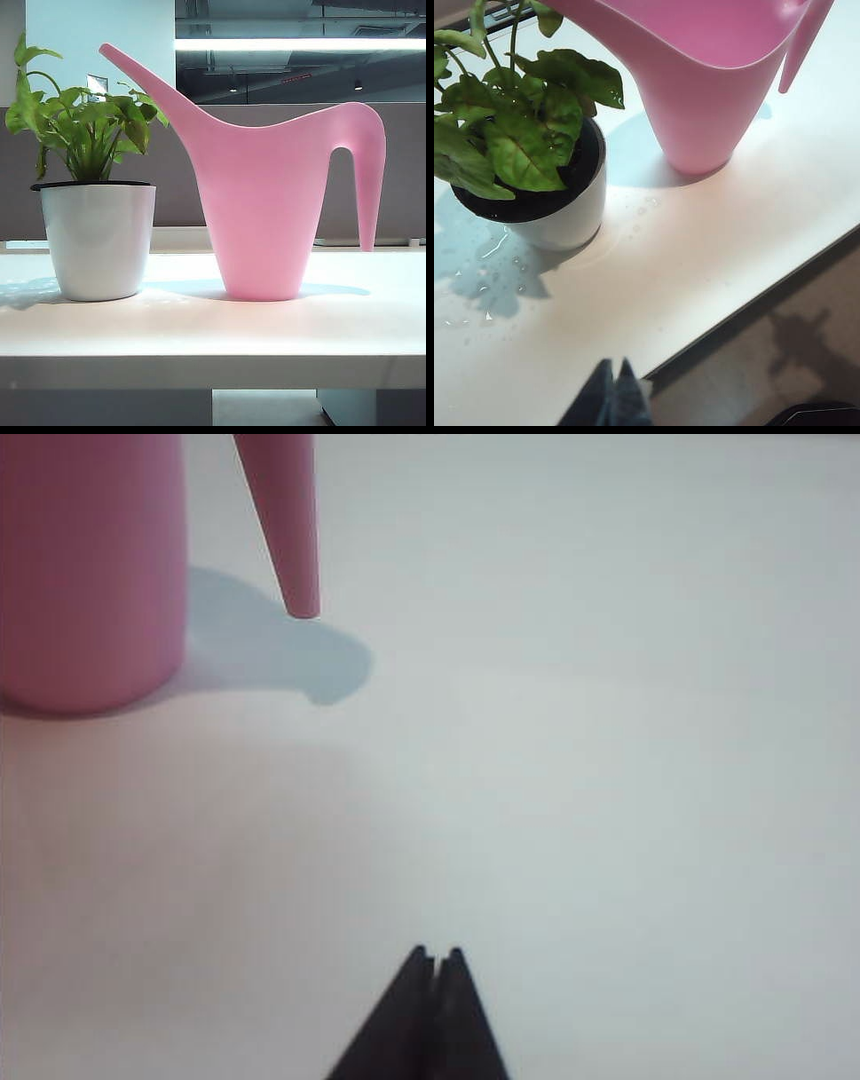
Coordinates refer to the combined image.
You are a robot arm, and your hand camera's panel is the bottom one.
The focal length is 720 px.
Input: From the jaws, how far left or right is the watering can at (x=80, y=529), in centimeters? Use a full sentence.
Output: The arm's lateral step to align the jaws with the watering can at (x=80, y=529) is 14.9 centimeters left.
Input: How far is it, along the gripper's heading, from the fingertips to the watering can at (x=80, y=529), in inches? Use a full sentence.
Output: Only counting the approach direction, the watering can at (x=80, y=529) is forward of the fingertip plane by 7.4 inches.
